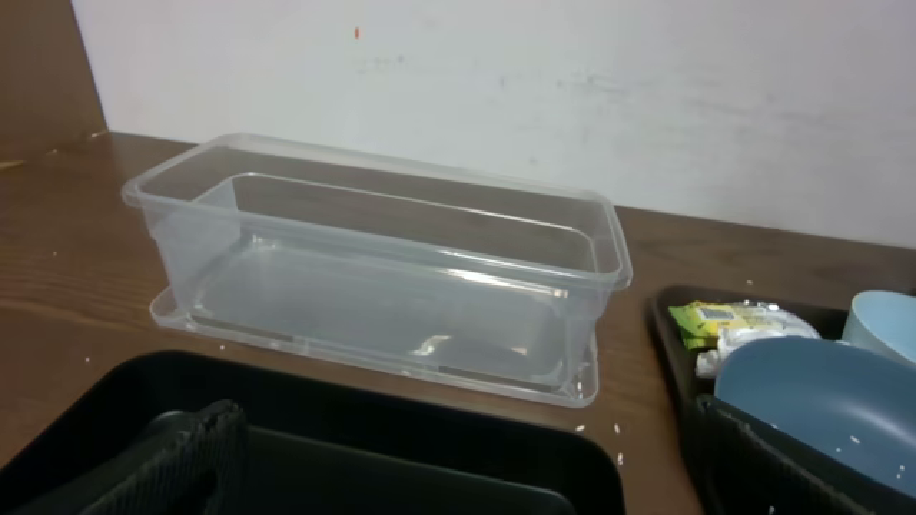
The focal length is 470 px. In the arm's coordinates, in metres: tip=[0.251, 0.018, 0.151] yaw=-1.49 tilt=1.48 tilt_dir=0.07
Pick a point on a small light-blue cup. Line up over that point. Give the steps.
Small light-blue cup: pixel (879, 331)
Where the gripper would land: below the picture
Gap right in the picture: about 0.348 m
Gap up in the picture: about 0.219 m
Picture right, in the arm's axes = (cos(yaw), sin(yaw)) = (cos(-1.49), sin(-1.49)) = (0.081, -0.997)
Picture up, in the arm's axes = (-sin(yaw), cos(yaw)) = (0.997, 0.081)
Move = gap right * picture right + gap up * picture up = 0.348 * (0.081, -0.997) + 0.219 * (0.997, 0.081) = (0.247, -0.329) m
New position = tip + move = (0.251, 0.018) + (0.247, -0.329) = (0.498, -0.311) m
Length of the move = sqrt(0.247^2 + (-0.329)^2) = 0.411 m
Lined up before the move (within 0.02 m)? 0.411 >= 0.02, so no
